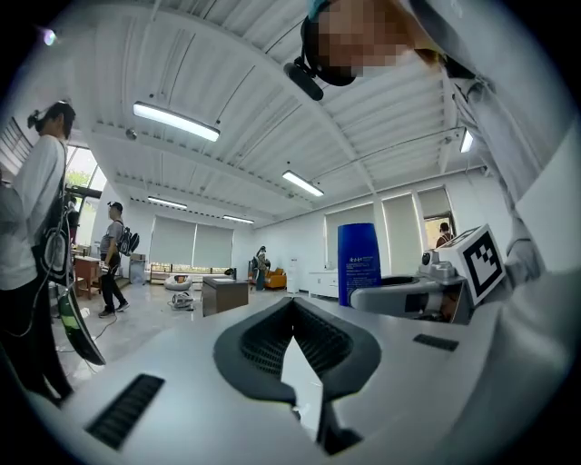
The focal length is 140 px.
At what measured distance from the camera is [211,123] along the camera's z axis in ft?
4.984

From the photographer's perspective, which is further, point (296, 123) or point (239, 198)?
point (239, 198)

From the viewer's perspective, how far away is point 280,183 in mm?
3230

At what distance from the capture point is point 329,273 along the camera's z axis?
3.355 metres

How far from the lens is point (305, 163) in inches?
101.05

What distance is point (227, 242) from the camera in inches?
211.75

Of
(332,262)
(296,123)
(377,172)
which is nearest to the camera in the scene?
(296,123)

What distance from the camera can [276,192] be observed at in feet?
10.807

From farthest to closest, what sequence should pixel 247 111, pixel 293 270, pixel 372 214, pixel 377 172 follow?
pixel 293 270 > pixel 372 214 > pixel 377 172 > pixel 247 111

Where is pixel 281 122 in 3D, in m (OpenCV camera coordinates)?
(-0.135, -1.551, 1.644)

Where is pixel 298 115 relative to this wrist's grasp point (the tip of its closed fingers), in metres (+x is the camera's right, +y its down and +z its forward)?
(0.086, -1.634, 1.438)

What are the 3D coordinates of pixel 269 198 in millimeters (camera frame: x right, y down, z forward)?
(-672, -986, 4047)

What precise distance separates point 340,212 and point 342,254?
13.498 ft

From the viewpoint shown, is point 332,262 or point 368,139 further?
point 332,262

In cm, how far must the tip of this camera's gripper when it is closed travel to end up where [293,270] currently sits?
460.5

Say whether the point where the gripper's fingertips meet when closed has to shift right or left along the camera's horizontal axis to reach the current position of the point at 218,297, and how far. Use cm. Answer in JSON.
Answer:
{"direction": "left", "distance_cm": 91.1}

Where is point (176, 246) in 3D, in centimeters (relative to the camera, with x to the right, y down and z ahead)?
(-416.1, 56.9, 409.5)

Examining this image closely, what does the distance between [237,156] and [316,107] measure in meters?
1.655

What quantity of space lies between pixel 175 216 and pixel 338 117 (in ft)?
18.304

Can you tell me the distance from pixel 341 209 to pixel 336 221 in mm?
392

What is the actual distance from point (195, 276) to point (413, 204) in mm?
7190

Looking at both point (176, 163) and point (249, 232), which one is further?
point (249, 232)

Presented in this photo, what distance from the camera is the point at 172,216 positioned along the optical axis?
402.3 centimetres

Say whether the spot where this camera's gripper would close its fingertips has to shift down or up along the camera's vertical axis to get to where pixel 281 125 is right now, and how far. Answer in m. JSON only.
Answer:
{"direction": "up", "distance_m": 1.590}

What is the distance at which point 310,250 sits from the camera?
4.406 meters

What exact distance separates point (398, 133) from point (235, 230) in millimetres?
5842

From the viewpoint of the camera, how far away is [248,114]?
1484 mm
